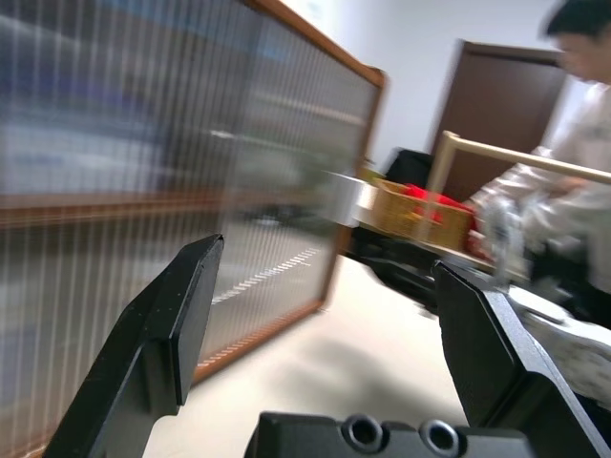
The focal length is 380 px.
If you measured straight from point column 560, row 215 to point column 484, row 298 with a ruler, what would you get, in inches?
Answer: approx. 38in
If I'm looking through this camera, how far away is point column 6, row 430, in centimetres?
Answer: approx. 19cm
